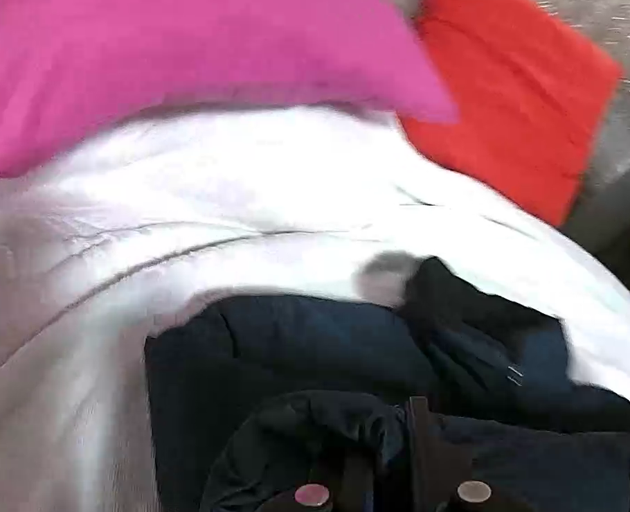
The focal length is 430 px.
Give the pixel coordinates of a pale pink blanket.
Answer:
[3, 352]

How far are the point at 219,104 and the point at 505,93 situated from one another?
46.2 centimetres

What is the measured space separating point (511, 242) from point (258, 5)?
400 millimetres

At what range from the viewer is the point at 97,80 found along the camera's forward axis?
17.9cm

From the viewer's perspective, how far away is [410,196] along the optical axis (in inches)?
16.63

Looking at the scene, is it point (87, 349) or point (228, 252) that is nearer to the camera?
point (87, 349)

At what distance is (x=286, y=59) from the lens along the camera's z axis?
240 mm

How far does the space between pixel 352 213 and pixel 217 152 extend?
125 millimetres

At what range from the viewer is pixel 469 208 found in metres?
0.476

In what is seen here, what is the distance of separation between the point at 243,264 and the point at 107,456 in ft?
0.520

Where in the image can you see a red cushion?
[514,76]

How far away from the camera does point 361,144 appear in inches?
14.32

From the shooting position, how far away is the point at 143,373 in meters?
0.219

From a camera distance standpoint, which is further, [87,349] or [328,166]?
[328,166]

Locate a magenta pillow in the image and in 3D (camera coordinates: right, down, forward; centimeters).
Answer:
(175, 7), at (-7.8, -13.2, 18.9)

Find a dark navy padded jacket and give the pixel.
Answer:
(313,339)

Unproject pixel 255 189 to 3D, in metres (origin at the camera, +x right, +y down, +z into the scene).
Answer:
(-0.046, -0.051, 0.322)

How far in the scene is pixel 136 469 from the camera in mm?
185

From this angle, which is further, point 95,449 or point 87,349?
point 87,349

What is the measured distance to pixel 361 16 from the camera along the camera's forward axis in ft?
0.906

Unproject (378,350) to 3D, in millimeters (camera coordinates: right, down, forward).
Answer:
(35, 53, 235)
